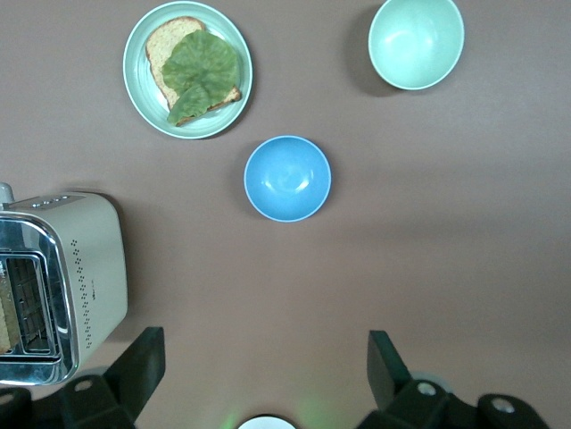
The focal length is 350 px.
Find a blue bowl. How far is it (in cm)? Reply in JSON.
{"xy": [288, 172], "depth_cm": 58.2}
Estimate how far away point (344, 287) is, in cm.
63.7
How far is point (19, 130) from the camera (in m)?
0.57
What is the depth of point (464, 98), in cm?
55.8
